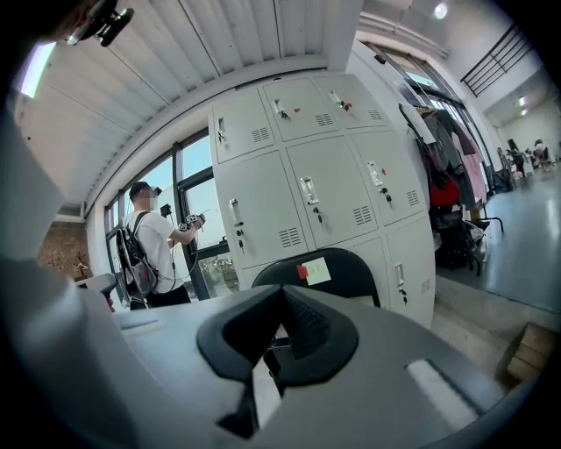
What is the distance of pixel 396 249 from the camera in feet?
1.439

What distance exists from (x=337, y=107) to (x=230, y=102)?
54.1 cm

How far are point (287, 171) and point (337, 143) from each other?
24.8 centimetres

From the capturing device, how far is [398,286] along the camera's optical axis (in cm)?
42.7

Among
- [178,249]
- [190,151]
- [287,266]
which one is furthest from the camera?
[190,151]

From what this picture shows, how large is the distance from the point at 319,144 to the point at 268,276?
54.3cm

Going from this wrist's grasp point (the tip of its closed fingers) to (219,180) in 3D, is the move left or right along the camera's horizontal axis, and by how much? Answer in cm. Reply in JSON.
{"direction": "left", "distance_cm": 25.6}

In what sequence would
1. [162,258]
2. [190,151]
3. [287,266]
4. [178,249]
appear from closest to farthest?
[287,266] < [162,258] < [178,249] < [190,151]

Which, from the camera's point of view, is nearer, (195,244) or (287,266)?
(287,266)

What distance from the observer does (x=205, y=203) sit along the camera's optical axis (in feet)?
4.293

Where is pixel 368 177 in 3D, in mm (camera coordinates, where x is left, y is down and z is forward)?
(-340, -171, 463)

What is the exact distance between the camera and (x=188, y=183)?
129.9cm

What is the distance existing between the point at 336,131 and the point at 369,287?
0.617 m

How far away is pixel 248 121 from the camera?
1.676 ft

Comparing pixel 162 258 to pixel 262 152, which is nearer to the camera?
pixel 262 152

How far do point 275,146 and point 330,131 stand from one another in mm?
247

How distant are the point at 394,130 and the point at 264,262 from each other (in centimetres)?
86.7

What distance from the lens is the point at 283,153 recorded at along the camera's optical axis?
490mm

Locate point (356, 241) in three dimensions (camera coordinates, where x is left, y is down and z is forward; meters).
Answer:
(-0.270, 0.080, 0.453)

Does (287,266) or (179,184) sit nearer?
(287,266)

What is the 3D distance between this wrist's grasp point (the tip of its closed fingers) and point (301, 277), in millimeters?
344

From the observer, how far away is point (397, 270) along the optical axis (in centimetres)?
43.3

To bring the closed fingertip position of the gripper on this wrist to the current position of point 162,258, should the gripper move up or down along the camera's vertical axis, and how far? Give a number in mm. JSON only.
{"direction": "down", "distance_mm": 194}

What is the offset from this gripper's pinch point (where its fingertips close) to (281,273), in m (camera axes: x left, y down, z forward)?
(-0.001, 0.128, 0.326)

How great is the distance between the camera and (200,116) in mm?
1159

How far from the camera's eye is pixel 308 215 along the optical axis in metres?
0.470

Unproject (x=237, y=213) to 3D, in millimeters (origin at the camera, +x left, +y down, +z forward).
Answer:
(177, -25, 487)
